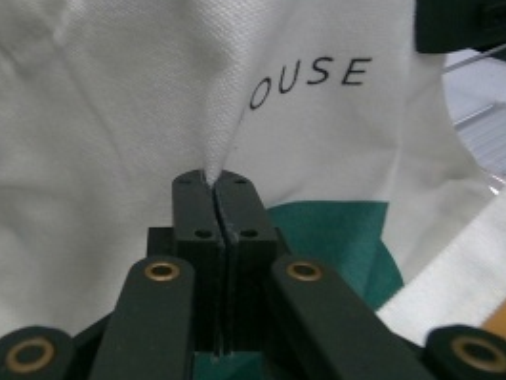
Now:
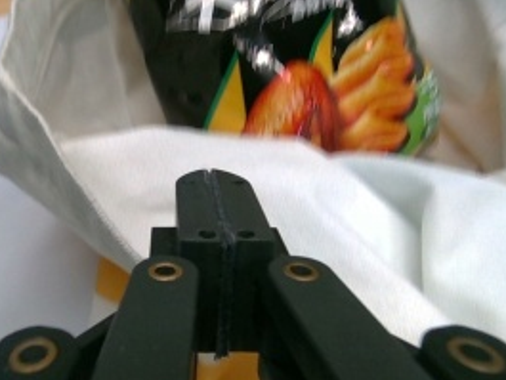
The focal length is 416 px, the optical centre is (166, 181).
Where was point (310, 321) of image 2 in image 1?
on the gripper
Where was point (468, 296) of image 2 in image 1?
out of view
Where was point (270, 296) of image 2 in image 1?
on the gripper
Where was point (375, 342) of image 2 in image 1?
on the gripper
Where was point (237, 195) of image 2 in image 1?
on the gripper
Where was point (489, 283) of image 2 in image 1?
out of view
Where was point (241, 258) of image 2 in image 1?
on the gripper
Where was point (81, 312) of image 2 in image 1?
out of view
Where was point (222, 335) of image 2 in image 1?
on the gripper
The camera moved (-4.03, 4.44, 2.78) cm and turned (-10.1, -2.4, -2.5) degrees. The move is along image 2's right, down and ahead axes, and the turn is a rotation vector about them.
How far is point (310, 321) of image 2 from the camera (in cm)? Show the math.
Match in image 1: it moves with the camera, so can't triangulate
Depth by eye ≈ 5.8 cm
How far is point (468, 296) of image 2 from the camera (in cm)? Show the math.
Match in image 1: out of view, so can't triangulate
Depth by eye ≈ 13.1 cm
